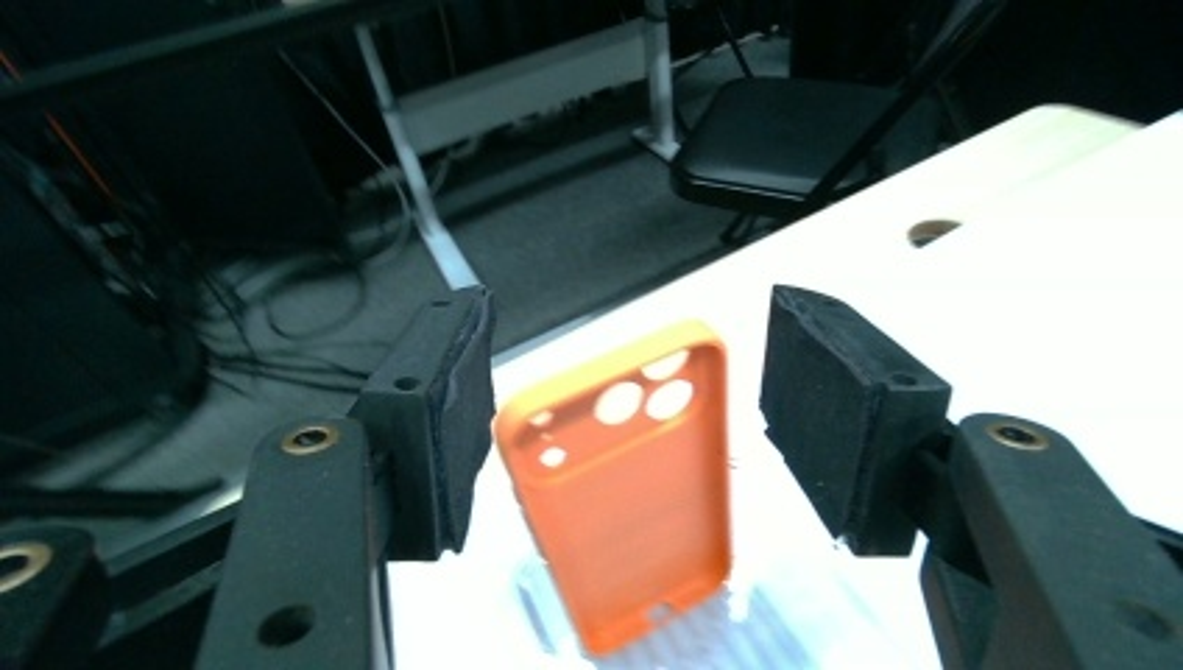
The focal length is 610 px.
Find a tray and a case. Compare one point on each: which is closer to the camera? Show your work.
Tray: pixel (696, 623), depth ≈ 26.5 cm
Case: pixel (623, 484), depth ≈ 21.4 cm
Compare the depths: 21.4 < 26.5
Closer to the camera: case
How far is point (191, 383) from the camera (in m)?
1.347
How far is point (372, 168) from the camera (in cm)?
171.6
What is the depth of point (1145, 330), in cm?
34.7
